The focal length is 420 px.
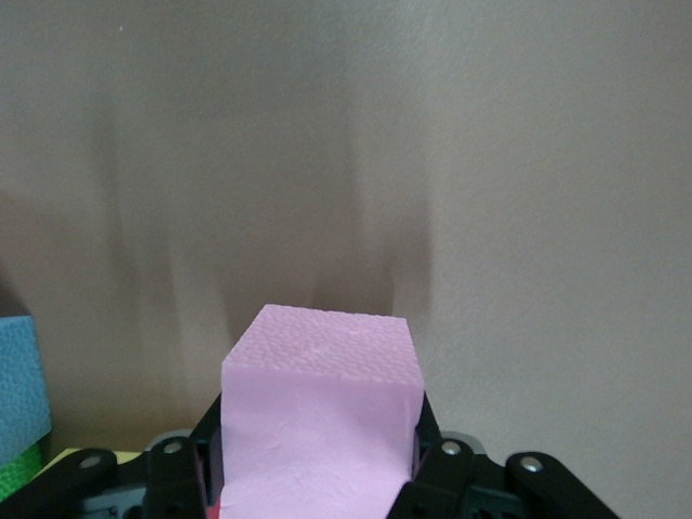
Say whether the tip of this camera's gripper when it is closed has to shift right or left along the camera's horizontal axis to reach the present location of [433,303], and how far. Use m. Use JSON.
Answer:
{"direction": "right", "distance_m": 0.049}

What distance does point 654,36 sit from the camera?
6.85 inches

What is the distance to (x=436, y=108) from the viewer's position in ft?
0.592

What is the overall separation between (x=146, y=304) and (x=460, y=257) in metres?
0.147

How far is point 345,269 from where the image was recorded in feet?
0.629

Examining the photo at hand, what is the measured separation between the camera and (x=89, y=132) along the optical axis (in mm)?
186

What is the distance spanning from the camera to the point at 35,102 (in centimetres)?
18.5

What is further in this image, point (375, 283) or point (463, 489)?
point (375, 283)

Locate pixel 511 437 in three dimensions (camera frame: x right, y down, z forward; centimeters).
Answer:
(7.9, 8.4, 20.1)

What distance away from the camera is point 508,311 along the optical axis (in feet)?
0.631

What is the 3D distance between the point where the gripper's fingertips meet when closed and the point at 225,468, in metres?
0.046

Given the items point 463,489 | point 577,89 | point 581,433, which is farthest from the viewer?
point 581,433

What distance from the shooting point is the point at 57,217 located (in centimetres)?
19.2

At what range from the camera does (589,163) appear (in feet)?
0.597

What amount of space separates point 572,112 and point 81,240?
227 millimetres

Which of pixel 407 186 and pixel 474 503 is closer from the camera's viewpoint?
pixel 474 503

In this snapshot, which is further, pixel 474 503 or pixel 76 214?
pixel 76 214

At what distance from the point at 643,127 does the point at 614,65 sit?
29mm

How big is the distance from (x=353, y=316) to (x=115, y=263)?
11.4cm

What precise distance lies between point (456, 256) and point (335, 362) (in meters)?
0.085

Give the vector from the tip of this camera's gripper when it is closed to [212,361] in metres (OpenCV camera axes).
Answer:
(-0.055, -0.016, 0.035)

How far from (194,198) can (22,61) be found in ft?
0.309

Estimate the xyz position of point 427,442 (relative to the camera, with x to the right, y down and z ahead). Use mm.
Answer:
(23, 52, 121)

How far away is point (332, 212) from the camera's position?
0.617 feet

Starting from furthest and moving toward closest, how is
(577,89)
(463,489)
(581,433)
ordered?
(581,433)
(577,89)
(463,489)

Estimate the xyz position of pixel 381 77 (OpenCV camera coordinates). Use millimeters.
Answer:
(14, -80, 179)

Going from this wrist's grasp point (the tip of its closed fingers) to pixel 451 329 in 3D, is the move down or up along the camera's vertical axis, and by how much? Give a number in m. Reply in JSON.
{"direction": "up", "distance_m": 0.032}
